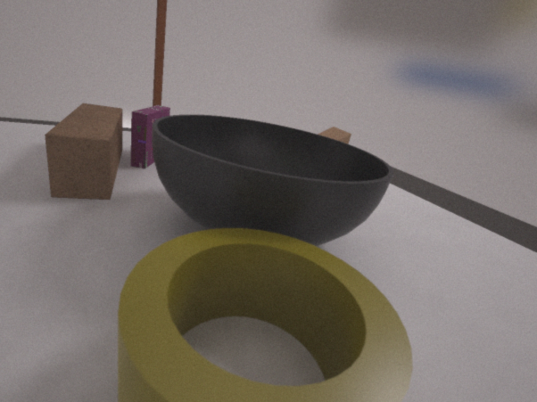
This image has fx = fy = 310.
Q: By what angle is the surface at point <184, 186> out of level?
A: Around 76 degrees.
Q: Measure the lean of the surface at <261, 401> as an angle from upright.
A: Around 90 degrees.
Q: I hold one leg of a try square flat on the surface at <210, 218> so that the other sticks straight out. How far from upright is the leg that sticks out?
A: Around 59 degrees.
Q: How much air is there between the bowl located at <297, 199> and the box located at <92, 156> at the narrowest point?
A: Around 41 millimetres.
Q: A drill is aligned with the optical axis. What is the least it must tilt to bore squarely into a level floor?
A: Around 69 degrees.
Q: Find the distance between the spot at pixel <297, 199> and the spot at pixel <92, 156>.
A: Around 182 millimetres.
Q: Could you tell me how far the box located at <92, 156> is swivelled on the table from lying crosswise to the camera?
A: Around 70 degrees.
